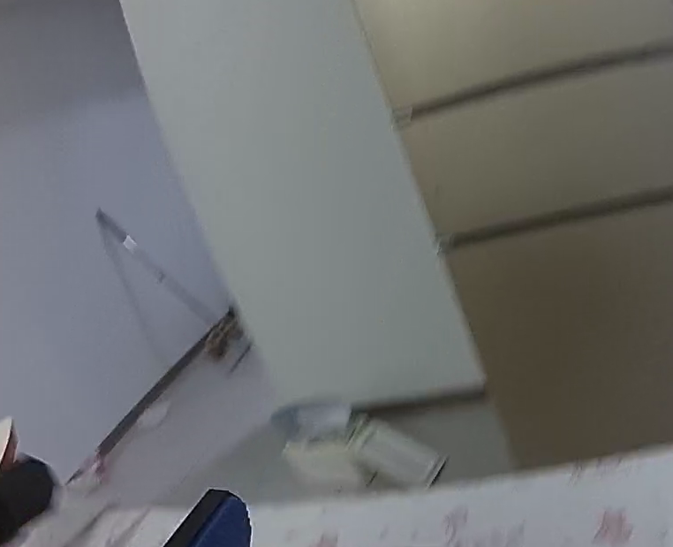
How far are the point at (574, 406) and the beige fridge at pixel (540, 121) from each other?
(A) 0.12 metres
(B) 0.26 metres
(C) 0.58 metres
C

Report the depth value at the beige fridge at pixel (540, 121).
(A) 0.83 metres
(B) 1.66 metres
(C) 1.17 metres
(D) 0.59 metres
A

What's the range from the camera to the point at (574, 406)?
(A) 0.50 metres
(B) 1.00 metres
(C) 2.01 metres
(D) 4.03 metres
B

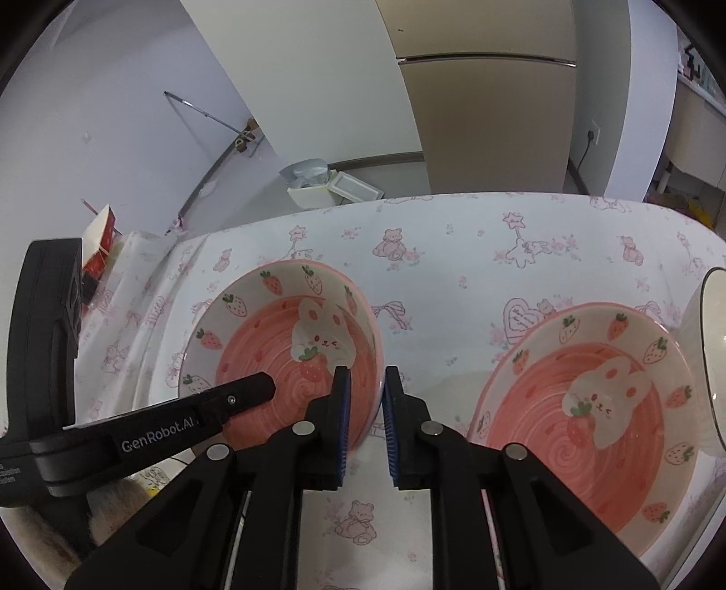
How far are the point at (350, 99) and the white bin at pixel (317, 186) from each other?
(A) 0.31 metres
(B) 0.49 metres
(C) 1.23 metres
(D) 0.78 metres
B

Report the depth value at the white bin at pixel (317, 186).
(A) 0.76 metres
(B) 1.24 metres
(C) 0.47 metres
B

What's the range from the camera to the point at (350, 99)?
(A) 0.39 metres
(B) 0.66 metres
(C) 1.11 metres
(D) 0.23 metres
C

